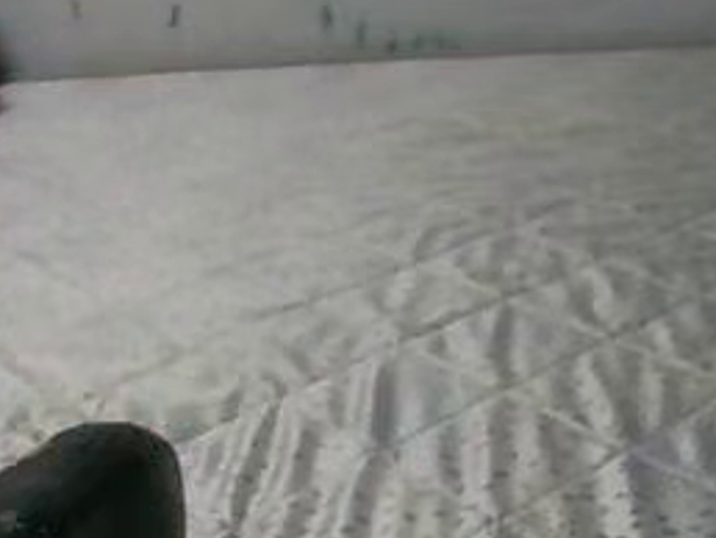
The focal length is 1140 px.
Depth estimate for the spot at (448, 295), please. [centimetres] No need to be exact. 80 cm
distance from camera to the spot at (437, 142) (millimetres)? 1098 mm
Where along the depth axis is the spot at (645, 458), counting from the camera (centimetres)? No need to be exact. 59 cm
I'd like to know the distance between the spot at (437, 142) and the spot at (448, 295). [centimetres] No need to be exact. 33 cm
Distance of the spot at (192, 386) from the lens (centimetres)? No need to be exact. 72 cm
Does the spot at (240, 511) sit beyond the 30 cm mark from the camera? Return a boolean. true
